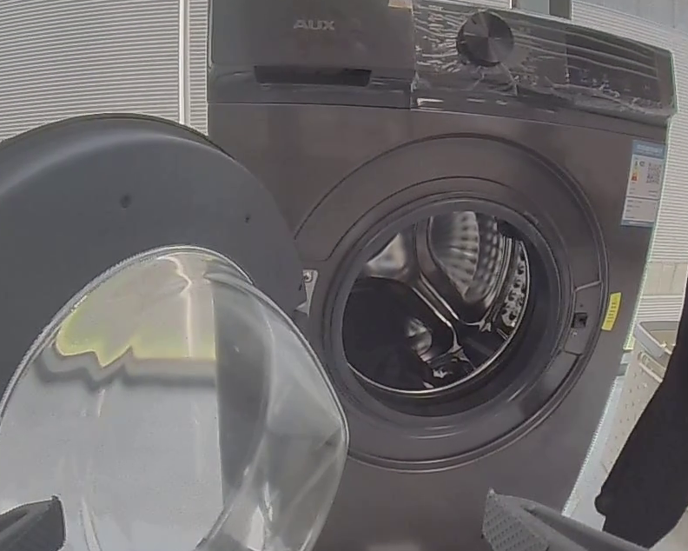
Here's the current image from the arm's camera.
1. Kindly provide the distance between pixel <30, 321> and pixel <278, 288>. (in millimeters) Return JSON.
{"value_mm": 248}
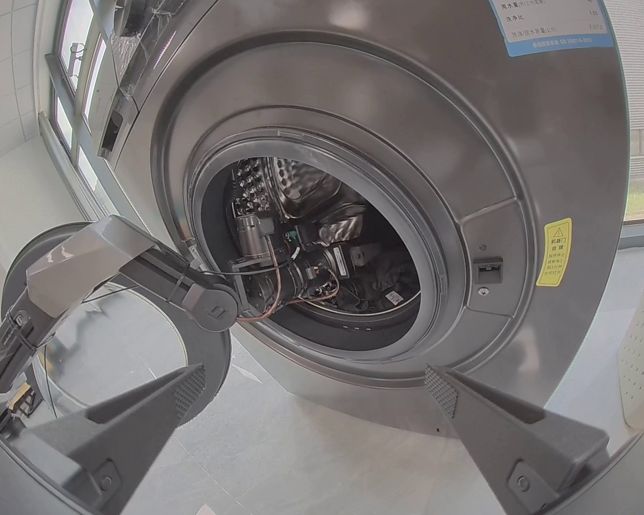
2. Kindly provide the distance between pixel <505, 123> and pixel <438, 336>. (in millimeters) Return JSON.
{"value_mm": 202}
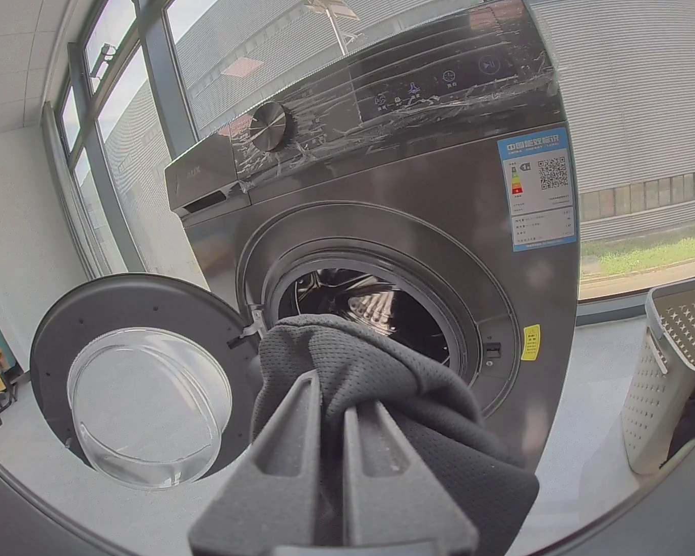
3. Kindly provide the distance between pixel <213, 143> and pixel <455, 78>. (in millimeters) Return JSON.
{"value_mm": 327}
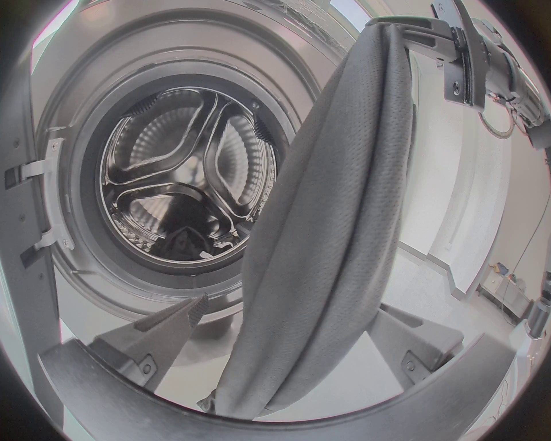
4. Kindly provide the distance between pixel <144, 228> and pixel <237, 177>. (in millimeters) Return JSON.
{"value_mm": 338}
